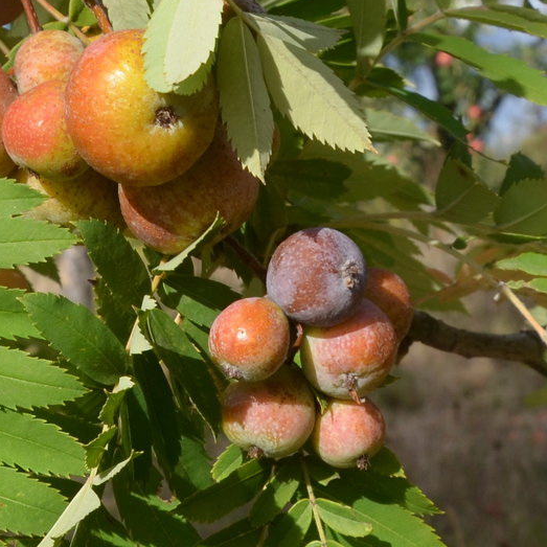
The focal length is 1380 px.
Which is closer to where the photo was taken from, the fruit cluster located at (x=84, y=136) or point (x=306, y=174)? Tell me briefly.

Closer: the fruit cluster located at (x=84, y=136)

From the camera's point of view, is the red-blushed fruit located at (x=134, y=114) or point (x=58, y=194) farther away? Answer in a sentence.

The farther one is point (x=58, y=194).

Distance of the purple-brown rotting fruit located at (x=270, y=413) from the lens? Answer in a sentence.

Its depth is about 0.280m.

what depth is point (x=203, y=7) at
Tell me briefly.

0.254m.

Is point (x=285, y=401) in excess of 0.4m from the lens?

no

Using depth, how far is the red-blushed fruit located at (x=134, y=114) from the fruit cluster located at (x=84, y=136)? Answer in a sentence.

I get 0.013m.

